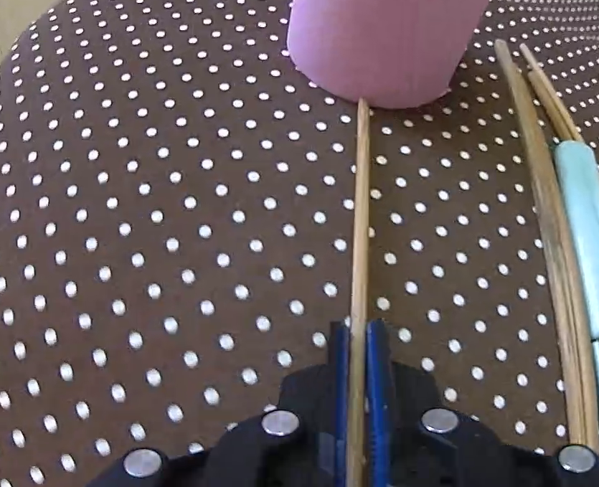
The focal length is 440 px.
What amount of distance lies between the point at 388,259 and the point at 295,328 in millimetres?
38

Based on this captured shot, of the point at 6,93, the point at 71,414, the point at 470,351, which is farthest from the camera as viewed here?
the point at 6,93

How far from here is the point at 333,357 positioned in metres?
0.103

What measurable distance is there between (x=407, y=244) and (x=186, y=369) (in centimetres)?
7.9

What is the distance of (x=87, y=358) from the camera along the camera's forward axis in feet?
0.356

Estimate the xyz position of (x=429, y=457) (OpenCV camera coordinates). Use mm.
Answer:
(23, 39, 72)

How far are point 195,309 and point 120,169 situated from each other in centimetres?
5.6

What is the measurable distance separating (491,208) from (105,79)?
160 millimetres

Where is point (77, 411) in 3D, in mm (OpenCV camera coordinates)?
(-60, 45, 102)

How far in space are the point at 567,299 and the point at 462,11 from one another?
0.114m

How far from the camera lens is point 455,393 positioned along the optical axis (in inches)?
4.67

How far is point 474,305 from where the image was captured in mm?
132

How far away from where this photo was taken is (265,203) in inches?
5.58

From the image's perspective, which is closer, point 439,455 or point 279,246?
point 439,455

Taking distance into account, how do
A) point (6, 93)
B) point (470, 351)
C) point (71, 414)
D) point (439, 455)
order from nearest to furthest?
point (439, 455) → point (71, 414) → point (470, 351) → point (6, 93)

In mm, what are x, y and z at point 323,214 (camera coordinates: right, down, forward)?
(8, -9, 142)

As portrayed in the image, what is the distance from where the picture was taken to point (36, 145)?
0.456 feet

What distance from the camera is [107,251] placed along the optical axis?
0.408ft

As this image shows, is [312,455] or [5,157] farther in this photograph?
[5,157]

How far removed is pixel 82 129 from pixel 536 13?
28.5 cm

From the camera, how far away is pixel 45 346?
0.353ft

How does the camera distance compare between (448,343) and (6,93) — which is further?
(6,93)

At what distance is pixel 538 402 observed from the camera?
118 millimetres
